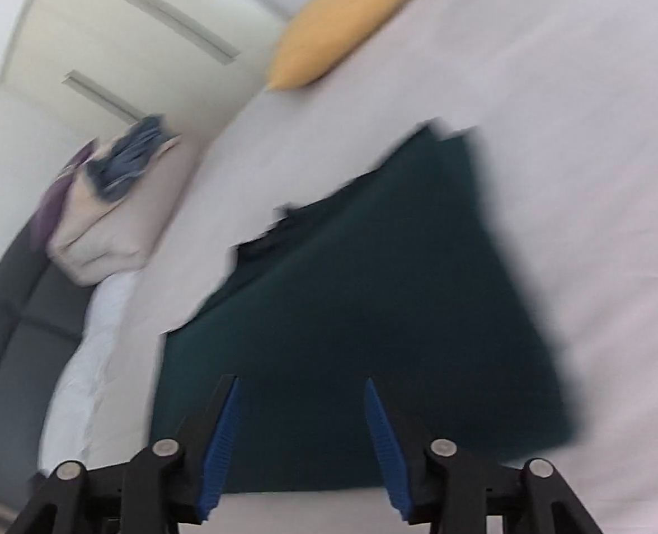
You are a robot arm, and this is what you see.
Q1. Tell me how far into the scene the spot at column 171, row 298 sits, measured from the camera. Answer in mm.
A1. 652 mm

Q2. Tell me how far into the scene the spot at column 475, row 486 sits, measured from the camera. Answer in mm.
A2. 60 mm

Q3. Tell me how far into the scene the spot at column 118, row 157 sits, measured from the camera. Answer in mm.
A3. 1122 mm

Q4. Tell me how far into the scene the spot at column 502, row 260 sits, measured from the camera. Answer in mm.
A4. 170 mm

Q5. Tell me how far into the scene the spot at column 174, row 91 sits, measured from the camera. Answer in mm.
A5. 2062 mm

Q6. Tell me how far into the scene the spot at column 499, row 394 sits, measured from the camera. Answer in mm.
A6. 135 mm

